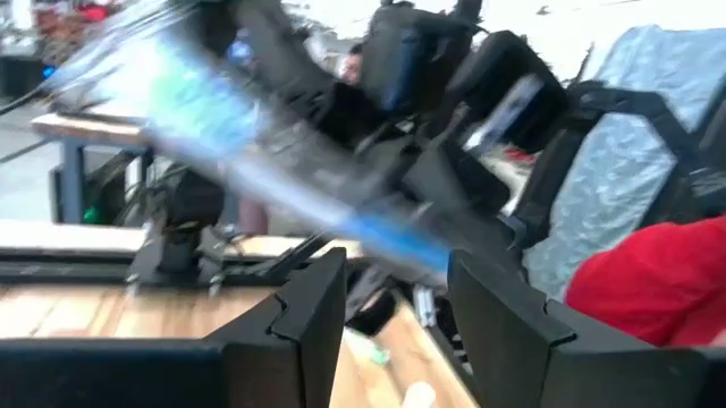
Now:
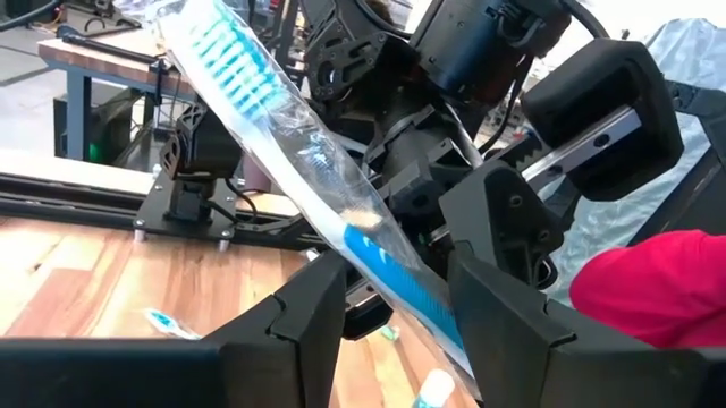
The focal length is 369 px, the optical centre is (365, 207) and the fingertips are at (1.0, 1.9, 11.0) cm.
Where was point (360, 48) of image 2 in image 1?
[313, 98]
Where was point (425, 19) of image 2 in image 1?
[362, 62]
